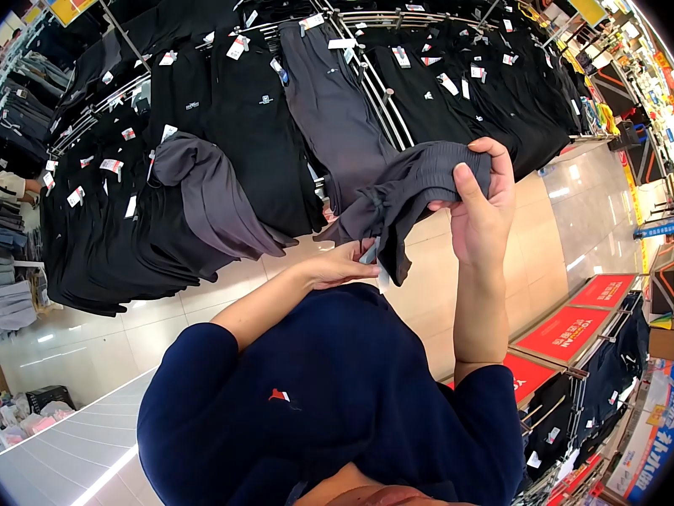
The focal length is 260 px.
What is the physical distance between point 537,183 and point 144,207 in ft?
8.18

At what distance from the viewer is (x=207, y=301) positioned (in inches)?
52.30

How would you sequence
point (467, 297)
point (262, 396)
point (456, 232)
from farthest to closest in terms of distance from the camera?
point (467, 297), point (456, 232), point (262, 396)

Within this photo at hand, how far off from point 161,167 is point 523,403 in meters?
1.74

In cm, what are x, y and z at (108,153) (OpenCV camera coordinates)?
(-81.3, -35.8, 60.3)

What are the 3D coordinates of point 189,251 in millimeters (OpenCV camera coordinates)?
(-422, -4, 658)

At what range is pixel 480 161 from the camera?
0.21m

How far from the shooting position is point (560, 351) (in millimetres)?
999

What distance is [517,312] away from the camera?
5.142ft

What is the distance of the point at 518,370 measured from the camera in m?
1.08

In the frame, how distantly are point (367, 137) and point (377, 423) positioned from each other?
2.437 feet

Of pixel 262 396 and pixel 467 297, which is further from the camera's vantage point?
pixel 467 297

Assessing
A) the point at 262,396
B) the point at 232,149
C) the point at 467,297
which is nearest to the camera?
the point at 262,396

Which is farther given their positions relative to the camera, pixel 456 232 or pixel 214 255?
pixel 214 255

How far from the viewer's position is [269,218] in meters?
0.67

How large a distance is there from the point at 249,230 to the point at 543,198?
222.1 cm

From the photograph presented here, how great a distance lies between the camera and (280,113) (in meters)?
0.73

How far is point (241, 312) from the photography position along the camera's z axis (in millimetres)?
398

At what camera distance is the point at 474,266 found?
0.25m

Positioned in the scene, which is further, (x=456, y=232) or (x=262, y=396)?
(x=456, y=232)

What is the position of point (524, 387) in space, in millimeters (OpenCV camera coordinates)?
(952, 671, 920)

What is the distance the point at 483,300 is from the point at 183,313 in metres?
1.56

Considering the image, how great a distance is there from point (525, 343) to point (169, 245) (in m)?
1.91
